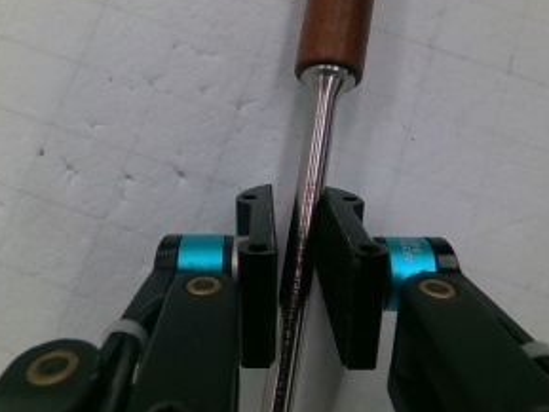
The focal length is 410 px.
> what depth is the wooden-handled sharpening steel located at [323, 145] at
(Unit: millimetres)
Somewhere near 93 millimetres.
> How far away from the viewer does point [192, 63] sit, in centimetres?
Depth: 11.7 centimetres.
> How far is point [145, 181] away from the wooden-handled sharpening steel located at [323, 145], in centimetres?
My estimate is 5.0 centimetres.
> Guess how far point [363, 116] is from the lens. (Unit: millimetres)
It's roughly 118 millimetres from the lens.
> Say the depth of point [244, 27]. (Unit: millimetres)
Roughly 120 millimetres from the viewpoint.
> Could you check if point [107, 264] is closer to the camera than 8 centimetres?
no
